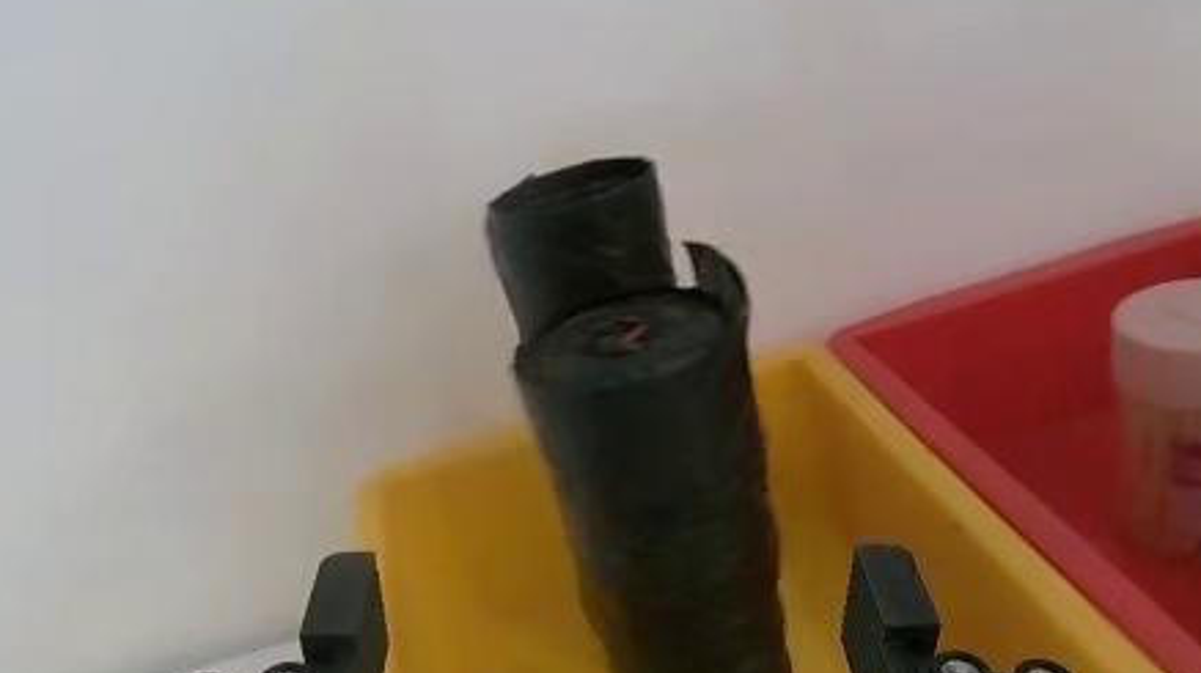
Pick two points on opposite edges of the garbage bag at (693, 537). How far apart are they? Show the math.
Real size ≈ 4.3 cm
Edge pixels: (574, 553), (775, 527)
Size in the image = sqrt((775 - 574)^2 + (553 - 527)^2) = 203 px
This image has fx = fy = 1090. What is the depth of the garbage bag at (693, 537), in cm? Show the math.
Depth = focal length * real size / size in the image = 1090 * 4.3 / 203 = 23.1 cm
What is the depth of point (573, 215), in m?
0.30
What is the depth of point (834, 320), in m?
0.43
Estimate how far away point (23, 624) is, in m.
0.45
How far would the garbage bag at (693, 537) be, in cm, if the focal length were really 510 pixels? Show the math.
Depth = focal length * real size / size in the image = 510 * 4.3 / 203 = 10.8 cm
